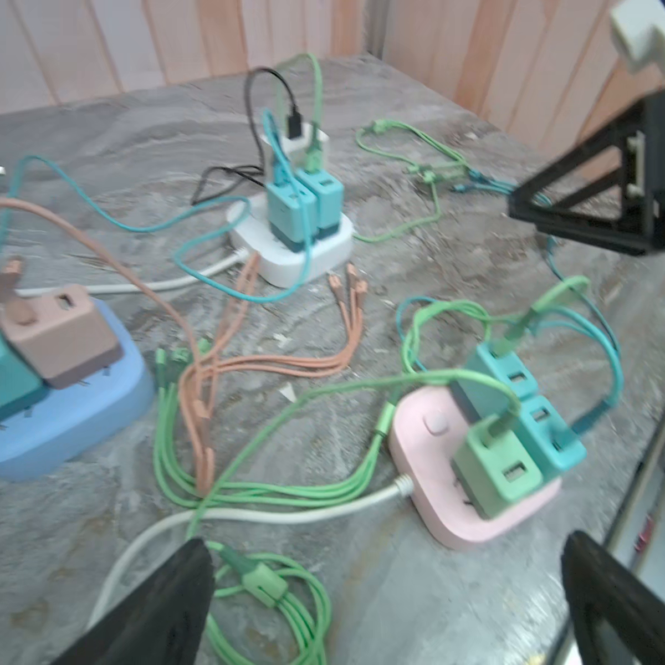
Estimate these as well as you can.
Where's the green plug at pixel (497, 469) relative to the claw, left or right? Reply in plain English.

The green plug at pixel (497, 469) is positioned to the gripper's right.

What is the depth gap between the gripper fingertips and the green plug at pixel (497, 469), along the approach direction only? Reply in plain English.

Looking down the gripper's axis, the fingertips are behind the green plug at pixel (497, 469) by 81mm.

